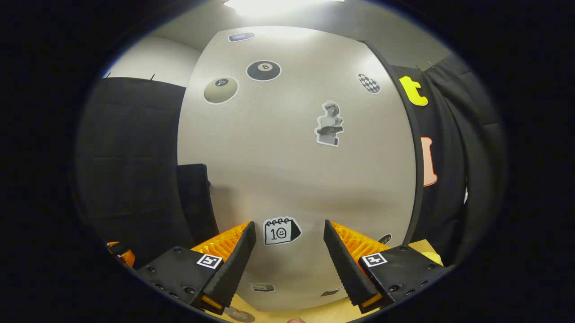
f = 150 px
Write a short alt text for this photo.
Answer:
A fisheye view past two orange and black gripper fingers toward a pale panel dotted with stickers, with dark curtains on either side.
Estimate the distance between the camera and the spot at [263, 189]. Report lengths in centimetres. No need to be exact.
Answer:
14 cm
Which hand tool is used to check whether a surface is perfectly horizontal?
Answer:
A spirit level
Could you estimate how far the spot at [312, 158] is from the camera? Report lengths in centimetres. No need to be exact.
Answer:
16 cm
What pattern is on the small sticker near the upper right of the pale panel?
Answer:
It has a black-and-white checkered pattern.
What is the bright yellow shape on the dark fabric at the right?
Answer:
A letter t
